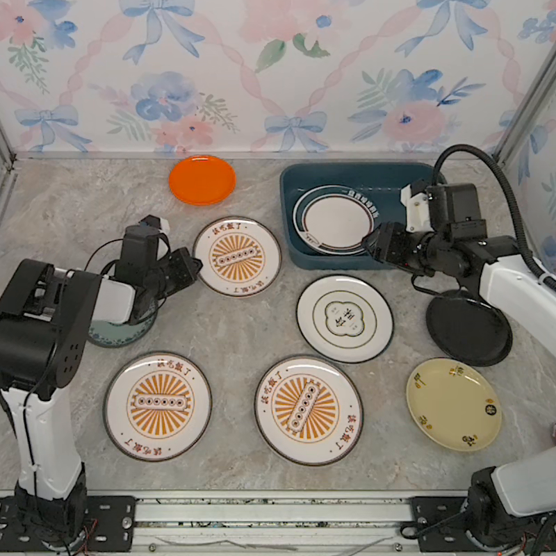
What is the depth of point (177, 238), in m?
1.08
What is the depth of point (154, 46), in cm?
105.0
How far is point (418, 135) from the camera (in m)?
1.23
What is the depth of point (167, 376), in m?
0.89
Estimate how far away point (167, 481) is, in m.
0.80
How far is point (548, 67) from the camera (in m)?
1.05
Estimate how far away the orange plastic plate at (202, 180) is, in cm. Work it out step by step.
Edges: (169, 180), (236, 180)
Physical size ~ 15.3 cm
Size in the image = 236 - 169 = 67 px
Focal length ~ 520 px
Distance = focal length * physical size / size in the image = 520 * 15.3 / 67 = 118.7 cm
